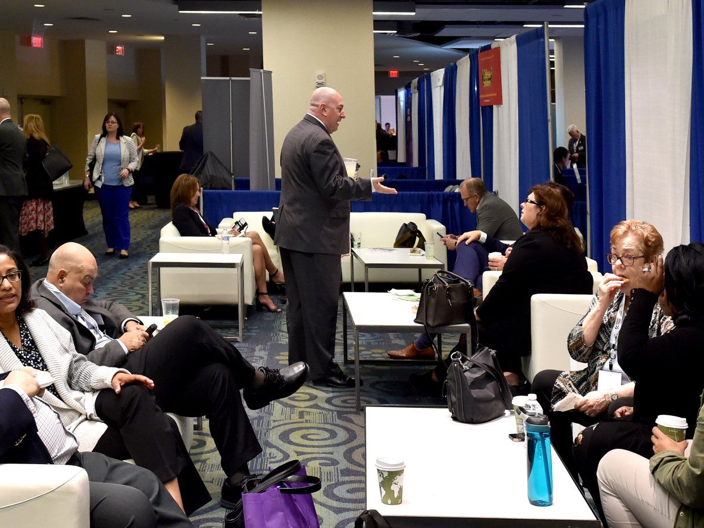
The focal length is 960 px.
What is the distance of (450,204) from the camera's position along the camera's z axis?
994 cm

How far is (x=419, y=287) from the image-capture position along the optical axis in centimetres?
797

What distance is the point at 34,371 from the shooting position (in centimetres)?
298

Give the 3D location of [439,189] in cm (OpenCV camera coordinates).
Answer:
(103, -87, 1134)

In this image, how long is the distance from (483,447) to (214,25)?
599 inches

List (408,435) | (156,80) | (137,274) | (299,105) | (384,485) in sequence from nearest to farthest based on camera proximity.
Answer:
(384,485) → (408,435) → (137,274) → (299,105) → (156,80)

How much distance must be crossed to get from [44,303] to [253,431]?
1.08 metres

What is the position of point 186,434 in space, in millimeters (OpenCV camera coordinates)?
(-706, 726, 4092)

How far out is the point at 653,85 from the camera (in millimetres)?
5338

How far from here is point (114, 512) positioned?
241 cm

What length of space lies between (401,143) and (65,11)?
8.75 meters

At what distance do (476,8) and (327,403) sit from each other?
35.0 ft

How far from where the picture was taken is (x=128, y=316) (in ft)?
13.1

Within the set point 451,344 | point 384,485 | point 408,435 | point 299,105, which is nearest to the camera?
point 384,485

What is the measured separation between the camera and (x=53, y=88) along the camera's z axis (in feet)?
65.2

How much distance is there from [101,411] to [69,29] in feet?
52.9

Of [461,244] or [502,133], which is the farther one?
[502,133]

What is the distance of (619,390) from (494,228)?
13.0 ft

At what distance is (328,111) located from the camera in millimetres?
5523

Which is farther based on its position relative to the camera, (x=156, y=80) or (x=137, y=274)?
(x=156, y=80)

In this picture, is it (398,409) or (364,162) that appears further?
(364,162)

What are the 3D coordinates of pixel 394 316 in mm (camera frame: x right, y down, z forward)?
(223, 278, 5035)

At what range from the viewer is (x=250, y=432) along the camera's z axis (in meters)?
3.73
